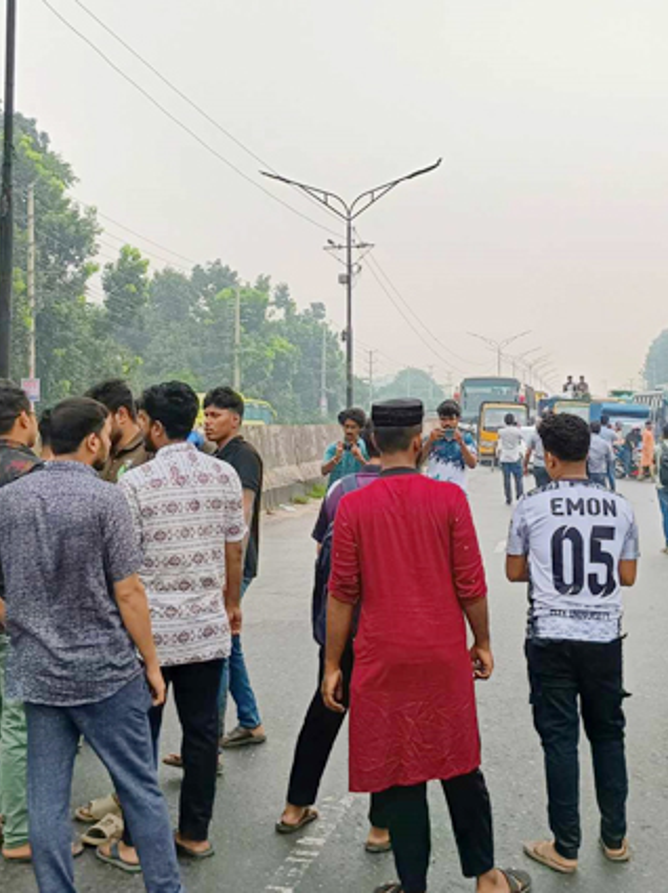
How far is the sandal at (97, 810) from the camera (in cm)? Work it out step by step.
Opposite edges: (74, 816), (119, 803)
True size ≈ 20.2 cm
Size in the image = √((119 - 74)² + (816 - 803)²) = 47 px
Focal length ≈ 1010 px
Distance from the camera = focal length · true size / size in the image = 1010 · 20.2 / 47 = 434.1 cm
